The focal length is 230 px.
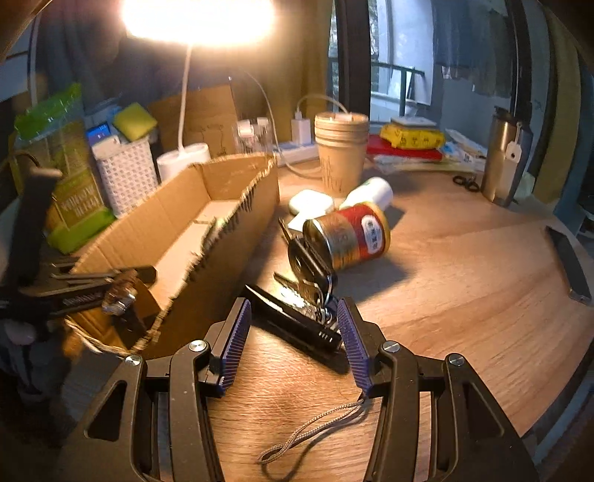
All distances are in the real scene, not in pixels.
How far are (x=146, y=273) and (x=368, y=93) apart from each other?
24.48 inches

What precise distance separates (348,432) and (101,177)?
434 mm

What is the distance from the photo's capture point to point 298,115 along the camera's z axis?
43.1cm

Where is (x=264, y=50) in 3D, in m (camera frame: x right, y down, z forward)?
(-0.058, -0.382, 0.333)

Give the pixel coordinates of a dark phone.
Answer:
(572, 259)

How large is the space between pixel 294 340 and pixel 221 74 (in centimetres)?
47.5

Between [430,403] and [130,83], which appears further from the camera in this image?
[130,83]

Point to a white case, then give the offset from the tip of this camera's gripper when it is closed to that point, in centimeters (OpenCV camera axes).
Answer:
(311, 202), offset (2.1, -8.4, 14.1)

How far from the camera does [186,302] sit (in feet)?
0.379

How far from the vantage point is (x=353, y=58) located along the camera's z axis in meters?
0.425

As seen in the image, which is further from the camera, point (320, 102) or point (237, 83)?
point (320, 102)

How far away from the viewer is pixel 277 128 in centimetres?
44.7

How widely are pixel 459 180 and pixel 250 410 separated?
48.8cm

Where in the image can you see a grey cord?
(315, 431)

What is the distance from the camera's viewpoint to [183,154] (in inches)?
12.65

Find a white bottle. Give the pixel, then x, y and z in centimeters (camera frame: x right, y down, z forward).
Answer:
(371, 192), at (8.7, -5.6, 24.3)

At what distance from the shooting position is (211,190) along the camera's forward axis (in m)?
0.311

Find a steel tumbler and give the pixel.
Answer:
(505, 159)

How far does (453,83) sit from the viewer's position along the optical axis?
135.9 centimetres

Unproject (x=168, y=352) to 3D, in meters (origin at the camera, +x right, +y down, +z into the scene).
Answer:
(-0.066, 0.059, 0.098)

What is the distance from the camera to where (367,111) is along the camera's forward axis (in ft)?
1.721
